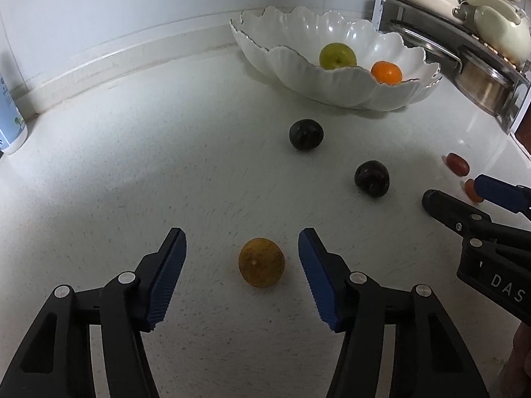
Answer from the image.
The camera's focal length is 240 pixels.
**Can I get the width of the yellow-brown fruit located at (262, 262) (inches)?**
The real width of the yellow-brown fruit located at (262, 262) is roughly 1.0 inches.

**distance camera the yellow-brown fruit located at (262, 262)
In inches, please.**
In camera coordinates, the yellow-brown fruit located at (262, 262) has a depth of 4.5 inches.

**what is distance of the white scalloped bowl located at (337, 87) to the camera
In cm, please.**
The white scalloped bowl located at (337, 87) sits 18.7 centimetres from the camera.

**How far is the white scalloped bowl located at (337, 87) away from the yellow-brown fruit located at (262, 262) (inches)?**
Taking depth into account, the white scalloped bowl located at (337, 87) and the yellow-brown fruit located at (262, 262) are 6.2 inches apart.

